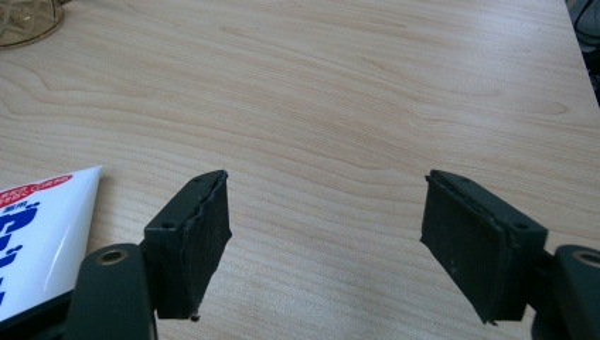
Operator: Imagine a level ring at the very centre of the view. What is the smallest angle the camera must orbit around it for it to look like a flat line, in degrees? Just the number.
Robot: 55
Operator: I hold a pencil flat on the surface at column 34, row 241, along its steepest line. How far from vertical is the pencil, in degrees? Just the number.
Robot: 71
